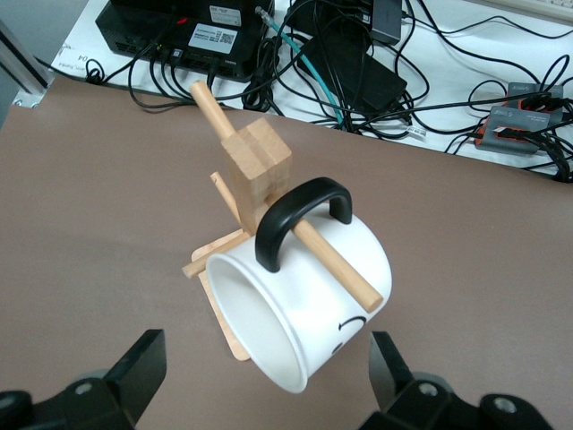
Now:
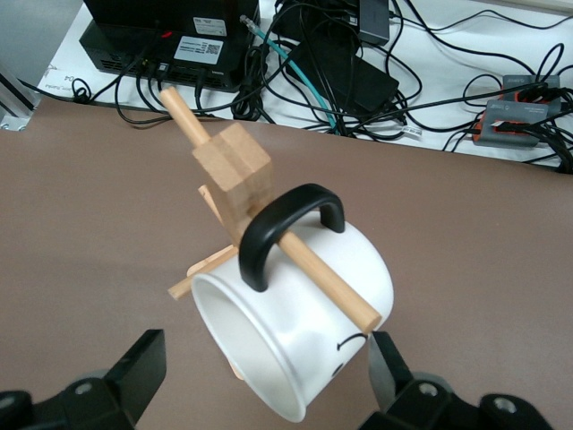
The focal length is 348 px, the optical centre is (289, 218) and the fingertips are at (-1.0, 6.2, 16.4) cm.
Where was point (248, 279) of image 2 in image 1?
[263, 261]
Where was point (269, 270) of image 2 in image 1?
[282, 254]
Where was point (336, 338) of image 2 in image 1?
[338, 319]
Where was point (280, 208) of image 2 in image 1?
[296, 198]
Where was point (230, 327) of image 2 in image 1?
[239, 305]
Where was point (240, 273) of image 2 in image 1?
[255, 255]
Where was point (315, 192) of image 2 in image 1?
[328, 185]
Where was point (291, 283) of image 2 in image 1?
[301, 266]
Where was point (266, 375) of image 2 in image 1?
[272, 348]
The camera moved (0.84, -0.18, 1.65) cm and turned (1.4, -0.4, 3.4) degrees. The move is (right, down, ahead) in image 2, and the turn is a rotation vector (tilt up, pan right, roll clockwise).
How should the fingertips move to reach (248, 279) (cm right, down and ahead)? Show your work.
In image 1: (263, 261)
Lens distortion: small
With the camera's turn undone = (263, 261) rotated by (-1.4, 0.4, -3.4) degrees = (268, 271)
Disparity in x = 268 - 248 = 20 px
Pixels from centre = 268 - 289 = -21 px
Depth = (focal length * move right - pixels from centre * move ahead) / disparity = (348 * 0.84 - (-21) * 1.65) / 20 = (292.32 - (-34.65)) / 20 = 326.97 / 20 = 16.3 cm
Right of the camera = (x - centre x) * depth / focal length = (248 - 289) * 16.3 / 348 = -1.9 cm
Down from the camera = (y - centre y) * depth / focal length = (279 - 218) * 16.3 / 348 = 2.9 cm
From the fingertips = (right, down, depth) - fingertips = (-1.9, 2.9, 16.3) - (-1.0, 6.2, 16.4) = (-0.9, -3.3, -0.1) cm
If I closed now, would that point be between the fingertips? no
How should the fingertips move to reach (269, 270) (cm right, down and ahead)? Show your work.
In image 1: (282, 254)
Lens distortion: small
With the camera's turn undone = (282, 254) rotated by (-1.4, 0.4, -3.4) degrees = (287, 263)
Disparity in x = 287 - 269 = 18 px
Pixels from centre = 287 - 289 = -2 px
Depth = (focal length * move right - pixels from centre * move ahead) / disparity = (348 * 0.84 - (-2) * 1.65) / 18 = (292.32 - (-3.3)) / 18 = 295.62 / 18 = 16.4 cm
Right of the camera = (x - centre x) * depth / focal length = (269 - 289) * 16.4 / 348 = -0.9 cm
Down from the camera = (y - centre y) * depth / focal length = (270 - 218) * 16.4 / 348 = 2.5 cm
From the fingertips = (right, down, depth) - fingertips = (-0.9, 2.5, 16.4) - (-1.0, 6.2, 16.4) = (0.1, -3.7, 0.0) cm
If I closed now, would that point be between the fingertips? no
